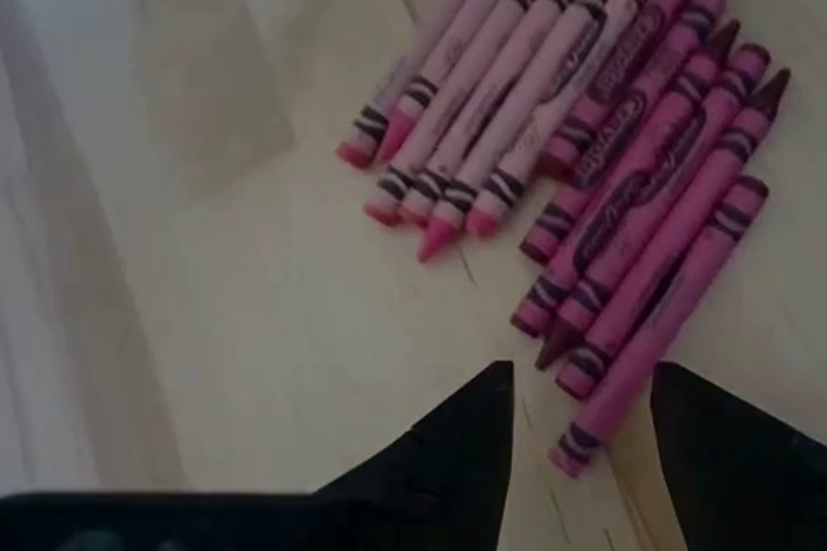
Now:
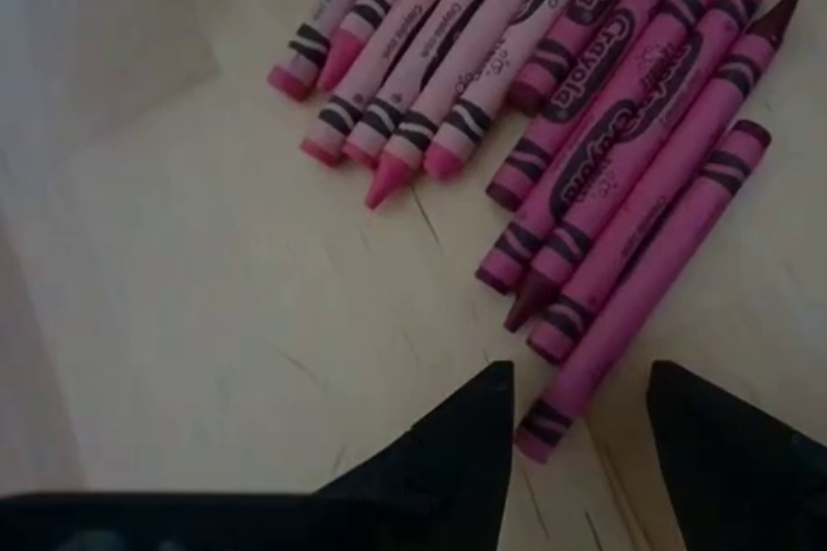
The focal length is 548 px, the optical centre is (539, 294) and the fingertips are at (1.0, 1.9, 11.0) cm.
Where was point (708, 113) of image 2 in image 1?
[711, 177]
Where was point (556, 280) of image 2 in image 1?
[579, 327]
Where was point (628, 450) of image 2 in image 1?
[643, 475]
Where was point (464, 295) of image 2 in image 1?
[500, 339]
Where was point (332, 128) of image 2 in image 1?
[389, 194]
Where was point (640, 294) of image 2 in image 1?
[653, 338]
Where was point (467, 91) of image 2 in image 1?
[502, 162]
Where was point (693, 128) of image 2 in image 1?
[698, 192]
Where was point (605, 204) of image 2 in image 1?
[622, 260]
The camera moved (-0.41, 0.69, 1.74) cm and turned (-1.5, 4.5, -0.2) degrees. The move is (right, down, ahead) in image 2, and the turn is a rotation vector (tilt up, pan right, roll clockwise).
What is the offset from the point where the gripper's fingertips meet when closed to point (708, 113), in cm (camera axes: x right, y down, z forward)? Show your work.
Same point in image 1: (711, 177)
Lens distortion: small
With the camera's turn undone = (711, 177) rotated by (1.5, -4.5, 0.2) degrees = (666, 165)
Parallax in y = 165 - 113 = 52 px
Pixels from centre = 165 - 294 = -129 px
Depth = (focal length * move down - pixels from centre * move ahead) / parallax = (548 * 0.69 - (-129) * 1.74) / 52 = (378.12 - (-224.46)) / 52 = 602.58 / 52 = 11.6 cm
Right of the camera = (x - centre x) * depth / focal length = (708 - 539) * 11.6 / 548 = 3.6 cm
Down from the camera = (y - centre y) * depth / focal length = (113 - 294) * 11.6 / 548 = -3.8 cm
From the fingertips = (right, down, depth) - fingertips = (3.6, -3.8, 11.6) - (1.0, 1.9, 11.0) = (2.6, -5.7, 0.6) cm
Would closing now pinch that exact spot? no
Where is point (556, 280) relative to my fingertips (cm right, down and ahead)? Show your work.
Same point in image 1: (579, 327)
Lens distortion: small
With the camera's turn undone = (579, 327) rotated by (1.5, -4.5, 0.2) degrees = (536, 313)
Parallax in y = 313 - 280 = 33 px
Pixels from centre = 313 - 294 = 19 px
Depth = (focal length * move down - pixels from centre * move ahead) / parallax = (548 * 0.69 - 19 * 1.74) / 33 = (378.12 - 33.06) / 33 = 345.06 / 33 = 10.5 cm
Right of the camera = (x - centre x) * depth / focal length = (556 - 539) * 10.5 / 548 = 0.3 cm
Down from the camera = (y - centre y) * depth / focal length = (280 - 294) * 10.5 / 548 = -0.3 cm
From the fingertips = (right, down, depth) - fingertips = (0.3, -0.3, 10.5) - (1.0, 1.9, 11.0) = (-0.7, -2.2, -0.5) cm
Would closing now pinch that exact spot? no
